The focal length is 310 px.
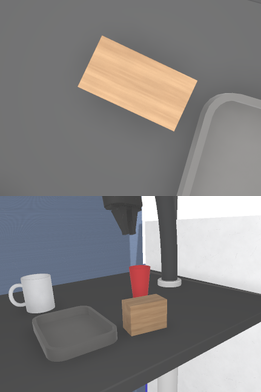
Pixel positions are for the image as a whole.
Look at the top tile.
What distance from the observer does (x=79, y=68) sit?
12.74 inches

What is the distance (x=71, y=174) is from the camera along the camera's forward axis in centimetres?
32.5

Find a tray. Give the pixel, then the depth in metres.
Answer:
(258,161), 0.315 metres

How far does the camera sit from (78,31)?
0.32m

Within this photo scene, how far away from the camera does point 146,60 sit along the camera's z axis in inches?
9.98

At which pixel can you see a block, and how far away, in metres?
(137, 83), 0.254 metres

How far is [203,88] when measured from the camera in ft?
1.05

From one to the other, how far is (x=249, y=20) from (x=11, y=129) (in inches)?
10.74

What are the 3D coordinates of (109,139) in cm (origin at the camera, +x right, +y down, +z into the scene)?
(-2.1, 4.3, 32.3)

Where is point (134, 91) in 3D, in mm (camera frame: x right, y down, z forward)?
(3, -5, 254)

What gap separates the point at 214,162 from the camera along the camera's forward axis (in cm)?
31.7

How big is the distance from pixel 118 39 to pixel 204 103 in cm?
11.2

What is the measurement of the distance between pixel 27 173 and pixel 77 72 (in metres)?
0.12

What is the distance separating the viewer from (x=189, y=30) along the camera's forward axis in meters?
0.32

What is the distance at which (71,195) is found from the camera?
325mm
